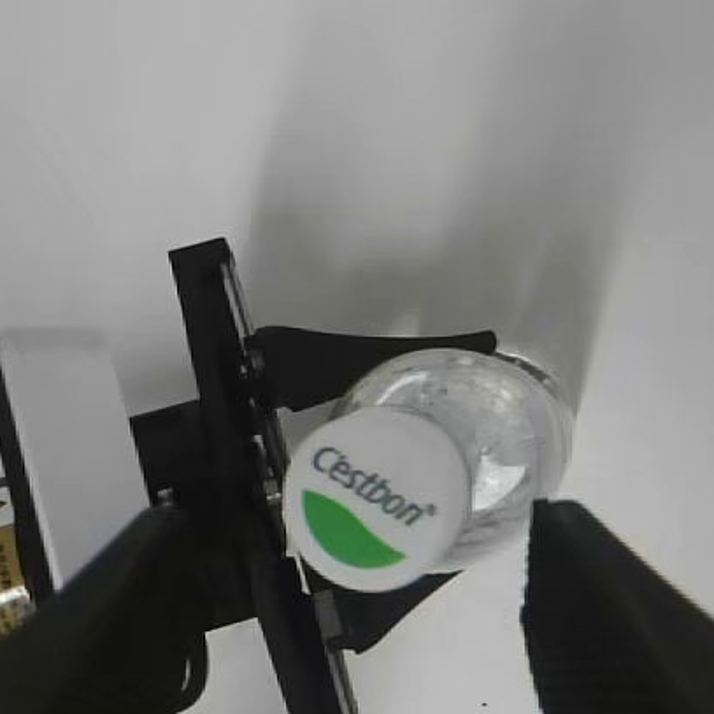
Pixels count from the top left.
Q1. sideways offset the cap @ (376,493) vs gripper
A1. Right 0.4cm

